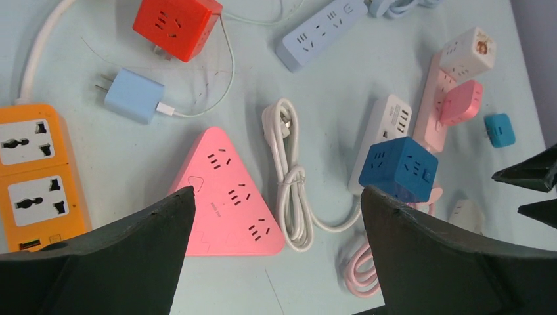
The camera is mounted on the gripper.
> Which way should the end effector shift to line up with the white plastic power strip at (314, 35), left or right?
Right.
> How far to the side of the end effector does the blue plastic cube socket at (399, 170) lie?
Right 13.3 centimetres.
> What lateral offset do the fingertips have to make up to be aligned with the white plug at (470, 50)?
Right 29.5 centimetres.
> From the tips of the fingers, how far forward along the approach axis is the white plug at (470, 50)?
32.1 centimetres.
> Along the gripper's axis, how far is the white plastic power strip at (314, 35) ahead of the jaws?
28.8 centimetres.
